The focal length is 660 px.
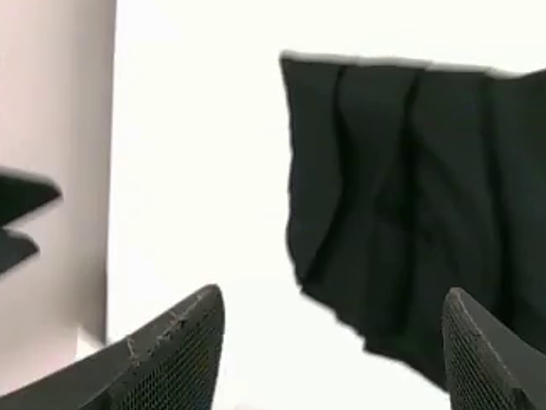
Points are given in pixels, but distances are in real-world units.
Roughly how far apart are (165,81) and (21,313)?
37.8 cm

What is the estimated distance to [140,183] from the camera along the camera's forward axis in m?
0.79

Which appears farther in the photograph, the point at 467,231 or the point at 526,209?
the point at 467,231

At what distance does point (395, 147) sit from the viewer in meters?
0.42

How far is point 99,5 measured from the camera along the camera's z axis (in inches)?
33.90

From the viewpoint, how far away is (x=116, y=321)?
2.826 ft

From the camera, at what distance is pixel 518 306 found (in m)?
0.38

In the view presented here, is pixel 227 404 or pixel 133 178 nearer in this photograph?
pixel 227 404

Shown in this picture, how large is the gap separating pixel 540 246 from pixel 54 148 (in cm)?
66.7

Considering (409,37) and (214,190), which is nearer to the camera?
(409,37)

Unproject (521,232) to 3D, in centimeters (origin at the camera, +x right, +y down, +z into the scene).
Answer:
(14.5, 1.6, 37.0)

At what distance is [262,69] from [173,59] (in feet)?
0.51

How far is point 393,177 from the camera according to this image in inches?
16.60

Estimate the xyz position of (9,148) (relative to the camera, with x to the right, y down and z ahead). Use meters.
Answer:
(-0.314, -0.067, 0.837)

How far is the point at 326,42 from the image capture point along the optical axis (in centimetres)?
52.4

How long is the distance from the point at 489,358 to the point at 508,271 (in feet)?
0.99

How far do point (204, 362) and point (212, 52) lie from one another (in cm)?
55.0

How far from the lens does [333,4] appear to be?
516 millimetres

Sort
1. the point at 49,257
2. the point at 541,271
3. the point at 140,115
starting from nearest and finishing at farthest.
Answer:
the point at 541,271
the point at 140,115
the point at 49,257

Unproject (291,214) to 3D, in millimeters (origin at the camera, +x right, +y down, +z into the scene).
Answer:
(15, 7, 506)

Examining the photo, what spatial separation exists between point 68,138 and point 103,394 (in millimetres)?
828

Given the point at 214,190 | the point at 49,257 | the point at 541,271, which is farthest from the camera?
the point at 49,257

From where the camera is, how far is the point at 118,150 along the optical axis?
0.83 metres
